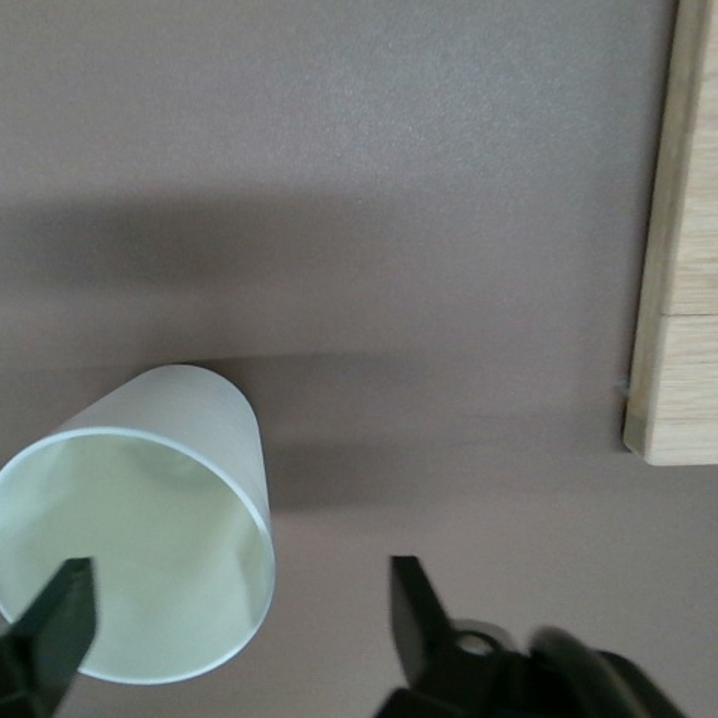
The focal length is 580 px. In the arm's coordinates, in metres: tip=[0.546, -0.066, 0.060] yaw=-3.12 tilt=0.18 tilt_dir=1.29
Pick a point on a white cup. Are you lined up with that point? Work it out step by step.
White cup: pixel (147, 485)
Going straight down, the gripper lands at: (240, 572)
Gap right in the picture ≈ -0.041 m
Gap up in the picture ≈ -0.003 m
Picture right, in the arm's axes = (cos(yaw), sin(yaw)) = (cos(-3.12), sin(-3.12)) = (-1.000, -0.022)
Picture up, in the arm's axes = (-sin(yaw), cos(yaw)) = (0.022, -1.000)
Move = gap right × picture right + gap up × picture up = -0.041 × (-1.000, -0.022) + (-0.003) × (0.022, -1.000) = (0.041, 0.004) m
New position = tip + move = (0.546, -0.066) + (0.041, 0.004) = (0.587, -0.062) m
Distance to move = √(0.041² + 0.004²) = 0.041 m
Lined up (within 0.02 m)? 0.041 ≥ 0.02, so no
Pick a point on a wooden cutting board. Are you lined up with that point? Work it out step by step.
Wooden cutting board: pixel (691, 373)
Going straight down, the gripper lands at: (240, 572)
Gap right in the picture ≈ 0.147 m
Gap up in the picture ≈ 0.044 m
Picture right, in the arm's axes = (cos(yaw), sin(yaw)) = (cos(-3.12), sin(-3.12)) = (-1.000, -0.022)
Picture up, in the arm's axes = (-sin(yaw), cos(yaw)) = (0.022, -1.000)
Move = gap right × picture right + gap up × picture up = 0.147 × (-1.000, -0.022) + 0.044 × (0.022, -1.000) = (-0.146, -0.047) m
New position = tip + move = (0.546, -0.066) + (-0.146, -0.047) = (0.400, -0.113) m
Distance to move = √((-0.146)² + (-0.047)²) = 0.153 m
Lined up (within 0.02 m)? 0.153 ≥ 0.02, so no
